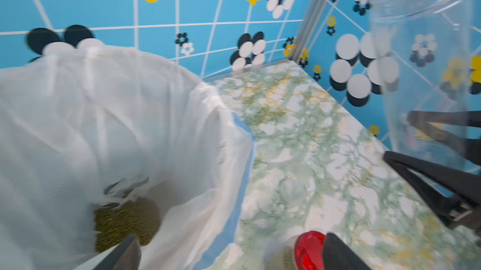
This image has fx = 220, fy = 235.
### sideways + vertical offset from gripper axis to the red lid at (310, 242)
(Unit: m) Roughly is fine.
0.12 m right, 0.19 m down

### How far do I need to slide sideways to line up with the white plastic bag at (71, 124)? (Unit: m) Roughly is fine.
0.20 m left

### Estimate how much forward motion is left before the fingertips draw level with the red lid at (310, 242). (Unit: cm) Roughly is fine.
14 cm

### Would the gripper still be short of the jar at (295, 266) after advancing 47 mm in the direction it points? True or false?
true

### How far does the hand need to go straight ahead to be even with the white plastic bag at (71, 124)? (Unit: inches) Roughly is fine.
7 in

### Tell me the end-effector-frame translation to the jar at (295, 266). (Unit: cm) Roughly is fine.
9 cm right, 21 cm down, 12 cm forward

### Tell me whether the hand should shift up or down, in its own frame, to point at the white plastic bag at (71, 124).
down

